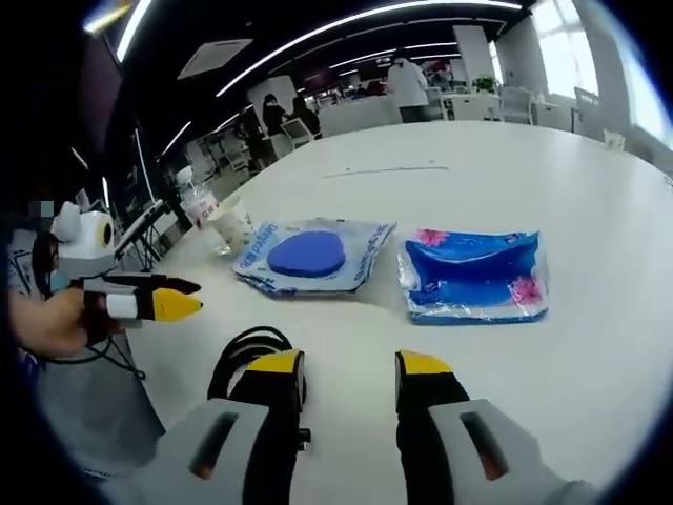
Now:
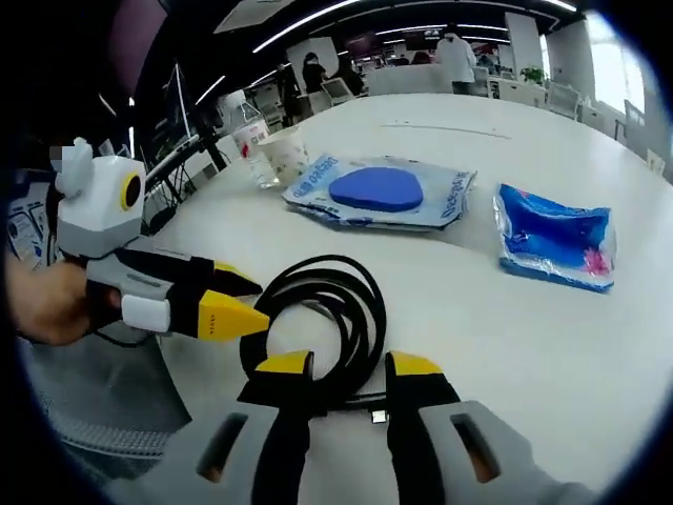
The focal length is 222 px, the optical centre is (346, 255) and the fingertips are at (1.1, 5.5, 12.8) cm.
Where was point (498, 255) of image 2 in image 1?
[406, 309]
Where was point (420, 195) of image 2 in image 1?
[341, 257]
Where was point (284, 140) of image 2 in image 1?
[229, 214]
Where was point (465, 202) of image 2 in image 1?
[371, 265]
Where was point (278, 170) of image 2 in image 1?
[227, 242]
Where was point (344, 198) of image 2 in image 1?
[279, 267]
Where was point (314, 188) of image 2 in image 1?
[257, 258]
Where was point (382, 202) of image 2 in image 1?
[307, 270]
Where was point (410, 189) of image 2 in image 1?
[332, 253]
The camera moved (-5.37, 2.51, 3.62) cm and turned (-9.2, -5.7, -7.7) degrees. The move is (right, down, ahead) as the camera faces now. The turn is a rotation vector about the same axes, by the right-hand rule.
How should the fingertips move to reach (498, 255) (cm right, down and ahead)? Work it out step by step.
Match in image 1: (406, 309)
Lens distortion: too large to triangulate
Depth by eye ≈ 14.8 cm
Right of the camera ≈ 12.3 cm
Down from the camera ≈ -0.1 cm
Offset = (right, down, depth) - fingertips = (12.3, -0.1, 14.8) - (1.1, 5.5, 12.8) = (11.2, -5.6, 2.0) cm
Would closing now pinch that exact spot? no
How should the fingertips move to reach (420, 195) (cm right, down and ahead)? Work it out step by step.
Match in image 1: (341, 257)
Lens distortion: too large to triangulate
Depth by eye ≈ 20.7 cm
Right of the camera ≈ 7.4 cm
Down from the camera ≈ -6.0 cm
Offset = (right, down, depth) - fingertips = (7.4, -6.0, 20.7) - (1.1, 5.5, 12.8) = (6.3, -11.5, 7.9) cm
Would closing now pinch that exact spot? no
